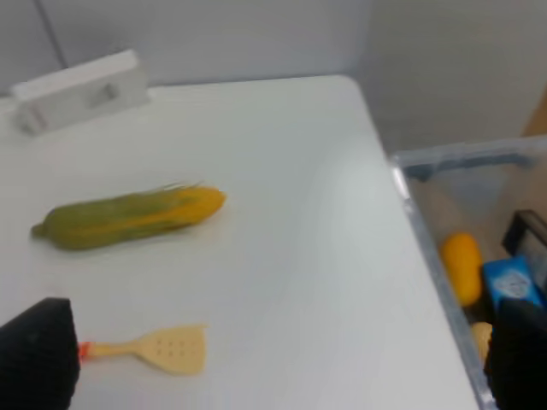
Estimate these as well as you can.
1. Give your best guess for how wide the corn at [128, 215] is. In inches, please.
Probably around 1.9 inches.
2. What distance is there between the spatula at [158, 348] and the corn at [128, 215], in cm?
approx 14.1 centimetres
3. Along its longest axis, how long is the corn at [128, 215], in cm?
About 20.8 centimetres.
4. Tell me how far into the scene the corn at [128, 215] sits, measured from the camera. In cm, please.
Approximately 54.7 centimetres.
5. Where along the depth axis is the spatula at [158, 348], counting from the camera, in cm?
Estimated at 50.1 centimetres.
